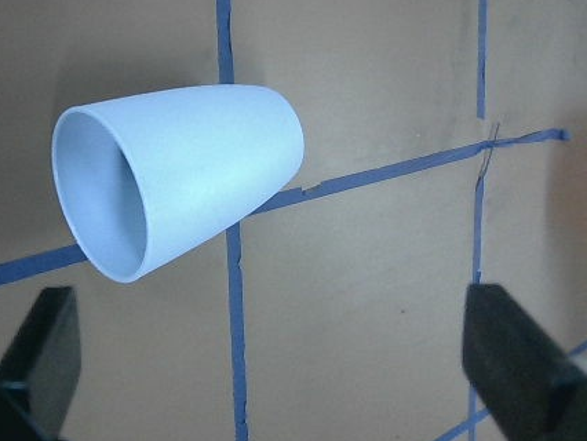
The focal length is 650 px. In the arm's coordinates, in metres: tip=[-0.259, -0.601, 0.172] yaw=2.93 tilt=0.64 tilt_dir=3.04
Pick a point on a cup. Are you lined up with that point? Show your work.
Cup: pixel (161, 168)
Going straight down, the gripper lands at: (27, 186)
Error right in the image: about 0.033 m
Error up in the image: about 0.014 m
Image right, in the arm's axes = (cos(yaw), sin(yaw)) = (cos(2.93), sin(2.93)) = (-0.978, 0.210)
Image up, in the arm's axes = (-sin(yaw), cos(yaw)) = (-0.210, -0.978)
Move = error right * image right + error up * image up = 0.033 * (-0.978, 0.210) + 0.014 * (-0.210, -0.978) = (-0.035, -0.007) m
Target = tip + move = (-0.259, -0.601) + (-0.035, -0.007) = (-0.294, -0.608) m
Length of the move = sqrt((-0.035)^2 + (-0.007)^2) = 0.036 m
Lined up (within 0.02 m)? 0.036 >= 0.02, so no
